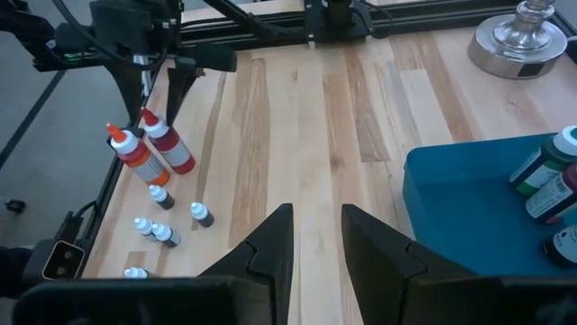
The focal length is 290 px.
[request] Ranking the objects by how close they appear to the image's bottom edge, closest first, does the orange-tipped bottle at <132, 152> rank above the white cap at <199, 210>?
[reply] no
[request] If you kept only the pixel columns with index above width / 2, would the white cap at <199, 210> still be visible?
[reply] no
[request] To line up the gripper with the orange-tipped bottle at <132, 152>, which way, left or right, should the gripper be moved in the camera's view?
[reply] left
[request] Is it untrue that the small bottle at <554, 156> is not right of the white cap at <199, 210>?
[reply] yes
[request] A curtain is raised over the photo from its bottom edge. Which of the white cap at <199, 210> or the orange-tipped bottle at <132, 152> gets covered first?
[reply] the white cap
